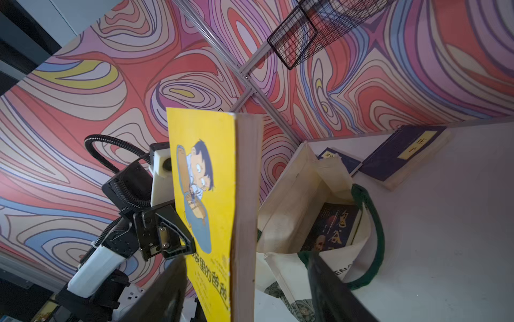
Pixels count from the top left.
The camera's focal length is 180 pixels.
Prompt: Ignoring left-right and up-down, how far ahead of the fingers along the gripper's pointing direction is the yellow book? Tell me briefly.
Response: About 45 mm.

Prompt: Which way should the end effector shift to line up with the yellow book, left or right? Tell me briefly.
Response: I'd say left.

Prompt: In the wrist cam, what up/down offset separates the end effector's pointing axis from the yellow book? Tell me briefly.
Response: Approximately 48 mm up.

